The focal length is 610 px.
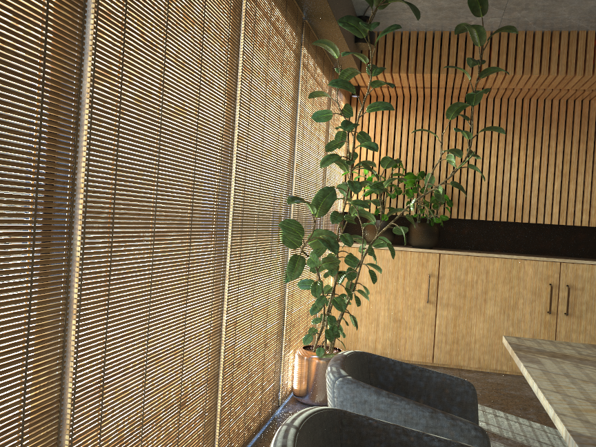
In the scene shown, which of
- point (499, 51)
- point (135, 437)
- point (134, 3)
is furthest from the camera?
point (499, 51)

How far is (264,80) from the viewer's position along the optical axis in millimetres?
3787

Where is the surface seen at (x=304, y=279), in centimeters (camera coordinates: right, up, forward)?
(5, -45, 489)

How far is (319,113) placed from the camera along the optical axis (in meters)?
4.86

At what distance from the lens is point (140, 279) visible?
2.31 m

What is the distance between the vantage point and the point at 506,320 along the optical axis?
652 cm

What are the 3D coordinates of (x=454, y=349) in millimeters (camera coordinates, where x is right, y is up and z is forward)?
(1703, -1366, 6634)

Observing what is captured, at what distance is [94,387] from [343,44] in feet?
13.4

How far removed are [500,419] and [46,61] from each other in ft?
14.7

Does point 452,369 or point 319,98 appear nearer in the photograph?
point 319,98

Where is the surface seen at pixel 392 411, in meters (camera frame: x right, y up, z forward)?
(0.34, -0.68, 2.21)

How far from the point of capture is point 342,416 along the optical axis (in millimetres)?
1912

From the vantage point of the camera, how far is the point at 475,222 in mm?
7375

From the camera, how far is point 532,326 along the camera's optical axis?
6468 mm

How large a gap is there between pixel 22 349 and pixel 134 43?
1.11 m

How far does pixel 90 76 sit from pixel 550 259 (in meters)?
5.65

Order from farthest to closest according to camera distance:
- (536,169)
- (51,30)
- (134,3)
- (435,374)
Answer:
(536,169), (435,374), (134,3), (51,30)

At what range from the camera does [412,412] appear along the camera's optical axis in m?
2.19

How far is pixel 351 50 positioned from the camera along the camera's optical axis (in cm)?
566

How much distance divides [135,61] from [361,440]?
58.9 inches

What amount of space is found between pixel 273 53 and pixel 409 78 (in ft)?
9.42

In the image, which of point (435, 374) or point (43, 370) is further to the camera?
point (435, 374)
